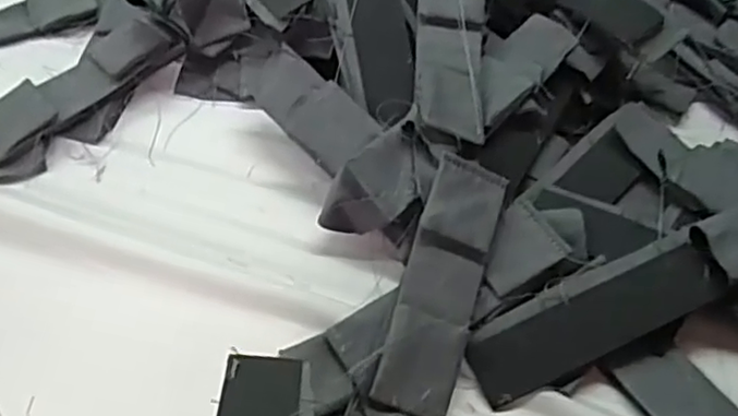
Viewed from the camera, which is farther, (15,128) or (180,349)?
(15,128)

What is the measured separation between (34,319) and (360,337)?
19.3cm

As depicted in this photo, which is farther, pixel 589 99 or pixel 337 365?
pixel 589 99

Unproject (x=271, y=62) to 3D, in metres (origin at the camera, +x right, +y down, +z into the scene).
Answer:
(-0.068, -0.103, 0.503)

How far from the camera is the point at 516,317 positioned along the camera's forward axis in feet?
1.370

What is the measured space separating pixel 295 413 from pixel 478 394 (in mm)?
117

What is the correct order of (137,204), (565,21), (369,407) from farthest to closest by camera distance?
1. (565,21)
2. (137,204)
3. (369,407)

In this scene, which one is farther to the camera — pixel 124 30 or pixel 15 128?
pixel 124 30

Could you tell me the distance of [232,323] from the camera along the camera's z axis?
0.430 metres

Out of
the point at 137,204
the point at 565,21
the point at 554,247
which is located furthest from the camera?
the point at 565,21

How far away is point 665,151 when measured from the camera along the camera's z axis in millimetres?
483

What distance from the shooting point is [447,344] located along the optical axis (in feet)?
1.302

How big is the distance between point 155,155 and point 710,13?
0.453 meters

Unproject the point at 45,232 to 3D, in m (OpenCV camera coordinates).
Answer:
(-0.207, 0.015, 0.462)

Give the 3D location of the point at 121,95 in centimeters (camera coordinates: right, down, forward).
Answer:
(-17.9, -8.1, 52.0)

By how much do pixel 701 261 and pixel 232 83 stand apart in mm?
349

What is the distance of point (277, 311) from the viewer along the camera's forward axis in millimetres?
437

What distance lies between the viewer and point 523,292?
1.385 feet

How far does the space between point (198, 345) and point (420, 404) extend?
13.3 centimetres

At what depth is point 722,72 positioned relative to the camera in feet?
1.794

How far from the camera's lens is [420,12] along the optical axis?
494 mm

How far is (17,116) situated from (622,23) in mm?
429

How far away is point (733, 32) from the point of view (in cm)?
56.3
